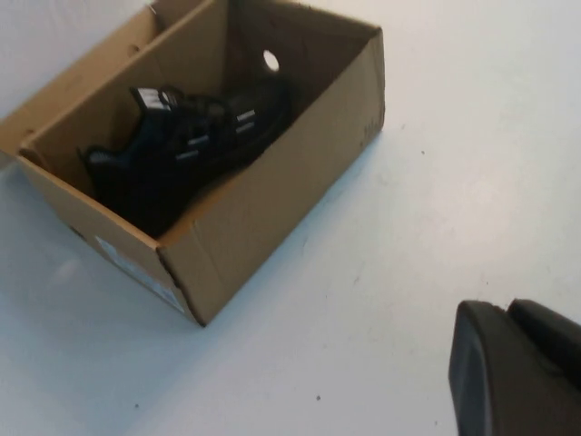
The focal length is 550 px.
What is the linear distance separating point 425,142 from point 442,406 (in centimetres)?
30.2

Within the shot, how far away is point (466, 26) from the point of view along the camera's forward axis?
74.0cm

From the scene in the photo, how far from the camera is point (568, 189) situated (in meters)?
0.555

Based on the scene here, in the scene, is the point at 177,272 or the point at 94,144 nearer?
the point at 177,272

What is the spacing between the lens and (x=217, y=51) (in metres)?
0.662

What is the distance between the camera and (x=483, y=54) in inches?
27.57

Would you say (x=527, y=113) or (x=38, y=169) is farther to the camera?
(x=527, y=113)

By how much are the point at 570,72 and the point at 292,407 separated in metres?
0.507

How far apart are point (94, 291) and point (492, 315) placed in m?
0.534

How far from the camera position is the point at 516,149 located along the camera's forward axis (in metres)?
0.598

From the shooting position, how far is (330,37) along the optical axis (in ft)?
1.945

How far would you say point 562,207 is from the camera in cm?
54.3

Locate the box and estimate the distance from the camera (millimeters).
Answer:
[273, 201], 512 millimeters

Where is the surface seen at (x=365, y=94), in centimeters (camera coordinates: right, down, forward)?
(7.9, -13.7, 55.7)

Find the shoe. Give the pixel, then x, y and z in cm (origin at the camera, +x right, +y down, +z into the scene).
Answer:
(182, 146), at (-10.9, -8.7, 57.6)

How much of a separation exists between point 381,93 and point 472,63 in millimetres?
180

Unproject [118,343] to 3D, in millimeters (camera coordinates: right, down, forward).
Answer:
(-163, 110, 534)

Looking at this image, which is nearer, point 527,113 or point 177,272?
point 177,272

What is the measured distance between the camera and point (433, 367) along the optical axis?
0.468 metres
